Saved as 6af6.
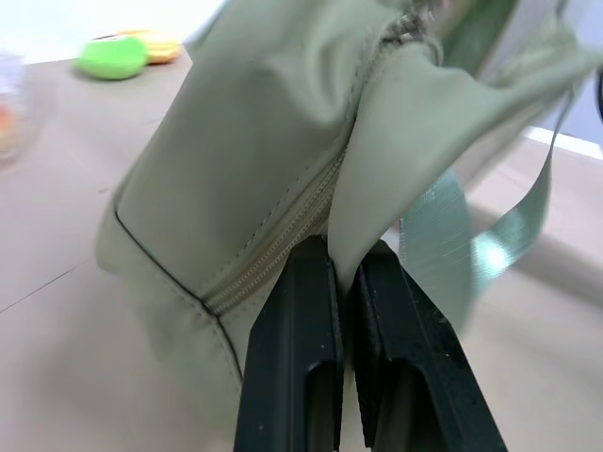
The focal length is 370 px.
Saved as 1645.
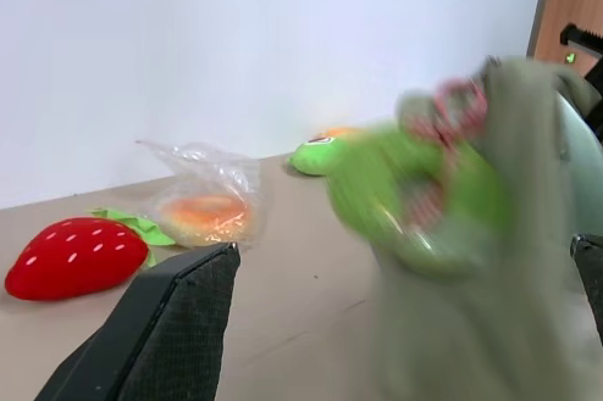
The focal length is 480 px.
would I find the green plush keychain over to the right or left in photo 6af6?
left
